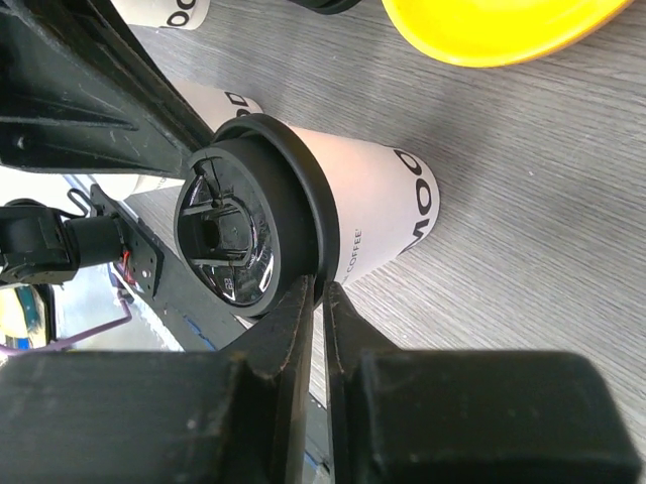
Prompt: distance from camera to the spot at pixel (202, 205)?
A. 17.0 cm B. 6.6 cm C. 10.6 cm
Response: A

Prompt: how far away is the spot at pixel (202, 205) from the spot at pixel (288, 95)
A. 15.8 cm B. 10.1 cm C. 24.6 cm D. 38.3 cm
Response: A

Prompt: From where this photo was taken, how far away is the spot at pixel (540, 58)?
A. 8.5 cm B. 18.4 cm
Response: B

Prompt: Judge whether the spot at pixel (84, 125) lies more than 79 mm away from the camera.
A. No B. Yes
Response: B

